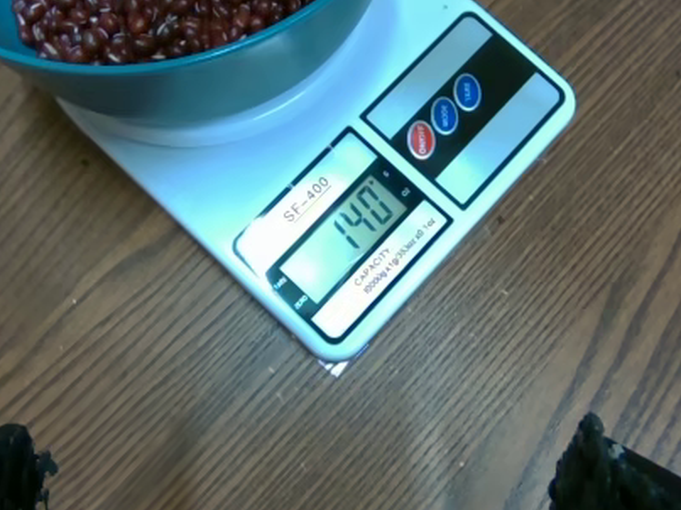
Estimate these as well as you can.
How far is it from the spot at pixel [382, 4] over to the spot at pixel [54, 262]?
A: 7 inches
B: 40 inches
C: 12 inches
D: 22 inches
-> A: 7 inches
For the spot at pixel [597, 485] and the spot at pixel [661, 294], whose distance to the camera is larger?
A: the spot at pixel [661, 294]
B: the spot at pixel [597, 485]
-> A: the spot at pixel [661, 294]
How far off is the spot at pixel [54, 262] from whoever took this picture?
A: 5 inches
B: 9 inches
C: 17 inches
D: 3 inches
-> B: 9 inches
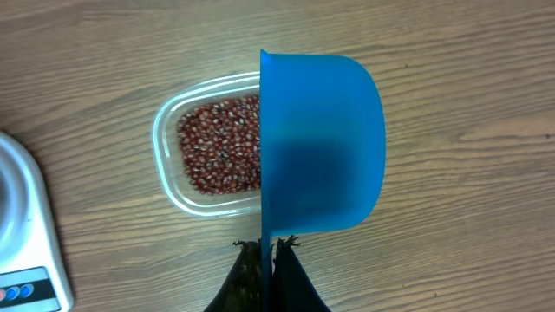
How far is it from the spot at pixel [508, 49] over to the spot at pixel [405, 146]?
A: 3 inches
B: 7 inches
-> B: 7 inches
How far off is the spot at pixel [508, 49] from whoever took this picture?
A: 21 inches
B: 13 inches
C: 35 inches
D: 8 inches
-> B: 13 inches
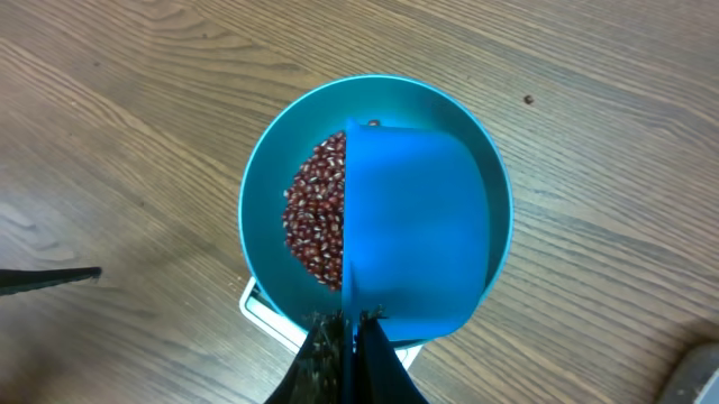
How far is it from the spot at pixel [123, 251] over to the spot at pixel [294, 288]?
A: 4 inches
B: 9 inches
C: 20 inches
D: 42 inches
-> B: 9 inches
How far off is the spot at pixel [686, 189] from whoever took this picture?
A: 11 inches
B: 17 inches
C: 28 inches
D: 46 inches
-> A: 11 inches
